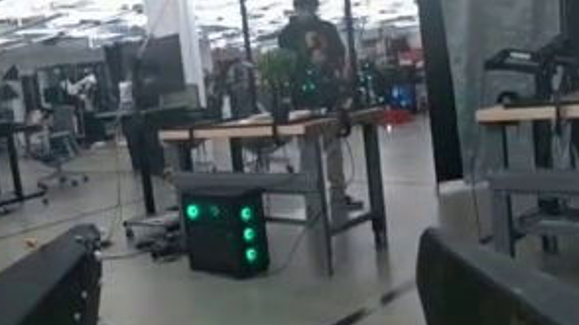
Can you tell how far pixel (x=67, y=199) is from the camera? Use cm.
556cm.

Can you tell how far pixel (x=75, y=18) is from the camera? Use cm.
529cm.

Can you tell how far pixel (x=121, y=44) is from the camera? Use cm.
480cm.

